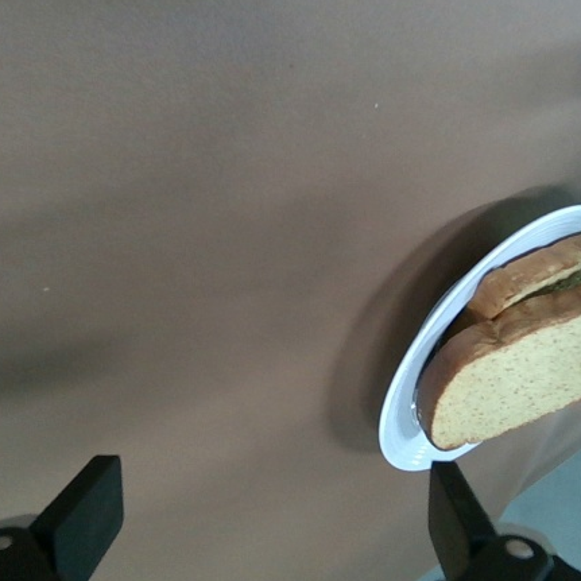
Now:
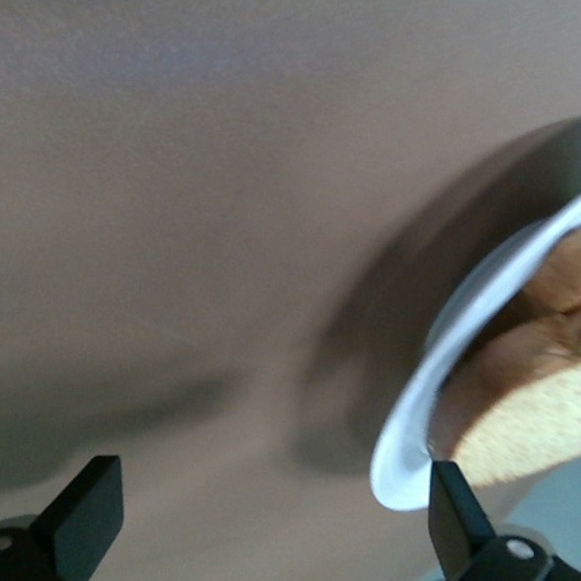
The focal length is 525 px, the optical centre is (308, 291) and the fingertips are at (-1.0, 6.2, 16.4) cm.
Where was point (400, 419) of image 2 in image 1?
[396, 394]
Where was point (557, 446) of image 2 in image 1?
[505, 414]
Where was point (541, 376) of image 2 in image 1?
[479, 356]
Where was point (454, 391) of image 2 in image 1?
[429, 370]
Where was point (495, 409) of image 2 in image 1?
[454, 379]
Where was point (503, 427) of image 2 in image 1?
[462, 394]
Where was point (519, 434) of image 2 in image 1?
[475, 401]
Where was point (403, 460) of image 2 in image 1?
[401, 428]
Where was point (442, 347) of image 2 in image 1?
[418, 343]
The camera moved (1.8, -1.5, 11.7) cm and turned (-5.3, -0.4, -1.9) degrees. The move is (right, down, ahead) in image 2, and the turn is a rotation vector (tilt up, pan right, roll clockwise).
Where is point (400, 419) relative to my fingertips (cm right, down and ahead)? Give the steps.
Same point in image 1: (396, 394)
Lens distortion: small
With the camera's turn undone = (396, 394) rotated by (5.3, 0.4, 1.9) degrees = (396, 347)
Shift in y = 347 - 419 = -72 px
Pixels from centre = 347 - 291 = 56 px
Depth = (focal length × move down - pixels from centre × move ahead) / shift = (525 × (-1.5) - 56 × 11.7) / (-72) = (-787.5 - 655.2) / (-72) = -1442.7 / (-72) = 20.0 cm
Right of the camera = (x - centre x) × depth / focal length = (400 - 308) × 20.0 / 525 = 3.5 cm
Down from the camera = (y - centre y) × depth / focal length = (419 - 291) × 20.0 / 525 = 4.9 cm
Offset = (right, down, depth) - fingertips = (3.5, 4.9, 20.0) - (-1.0, 6.2, 16.4) = (4.5, -1.3, 3.6) cm
Between the fingers? no
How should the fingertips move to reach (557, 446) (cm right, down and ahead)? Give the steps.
Same point in image 1: (505, 414)
Lens distortion: small
With the camera's turn undone = (505, 414) rotated by (5.3, 0.4, 1.9) degrees = (502, 370)
Shift in y = 370 - 446 = -76 px
Pixels from centre = 370 - 291 = 79 px
Depth = (focal length × move down - pixels from centre × move ahead) / shift = (525 × (-1.5) - 79 × 11.7) / (-76) = (-787.5 - 924.3) / (-76) = -1711.8 / (-76) = 22.5 cm
Right of the camera = (x - centre x) × depth / focal length = (557 - 308) × 22.5 / 525 = 10.7 cm
Down from the camera = (y - centre y) × depth / focal length = (446 - 291) × 22.5 / 525 = 6.6 cm
Offset = (right, down, depth) - fingertips = (10.7, 6.6, 22.5) - (-1.0, 6.2, 16.4) = (11.7, 0.4, 6.1) cm
Between the fingers? no
